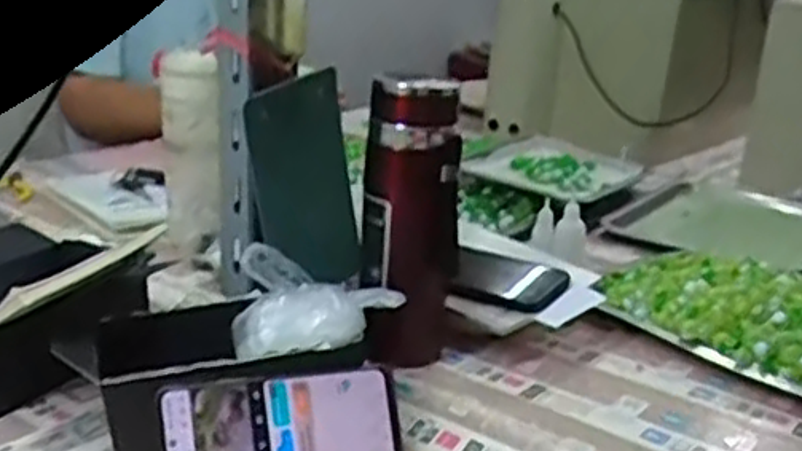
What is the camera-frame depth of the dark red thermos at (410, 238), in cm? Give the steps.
Edge pixels: (413, 74), (408, 367)
Actual span across the line of sight ≈ 23.2 cm
Apparent span = √((413 − 408)² + (367 − 74)²) = 293 px
Focal length ≈ 920 px
Distance from the camera = focal length × actual span ÷ apparent span = 920 × 23.2 ÷ 293 = 72.8 cm
